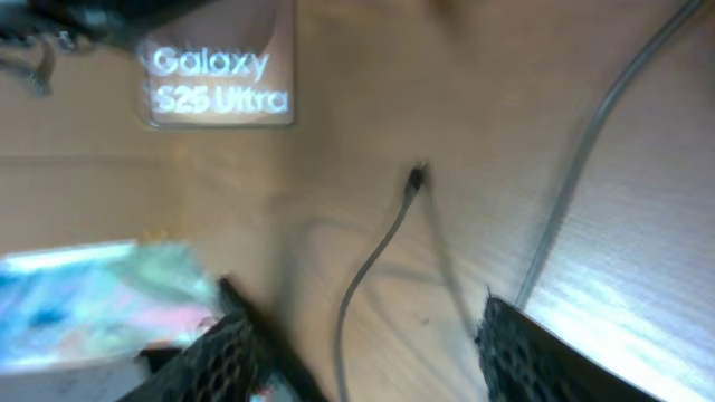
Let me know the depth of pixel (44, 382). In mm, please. I'd estimate 346 mm.
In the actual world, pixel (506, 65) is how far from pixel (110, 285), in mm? Approximately 970 mm.
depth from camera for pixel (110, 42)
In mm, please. About 181 mm.
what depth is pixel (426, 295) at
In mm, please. 267 mm.
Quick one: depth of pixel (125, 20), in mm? About 161 mm.
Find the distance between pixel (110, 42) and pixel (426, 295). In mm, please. It comes to 246 mm.
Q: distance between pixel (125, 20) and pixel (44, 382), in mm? Looks like 371 mm.
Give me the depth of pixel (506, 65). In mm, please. The camera is 206 mm from pixel (506, 65).
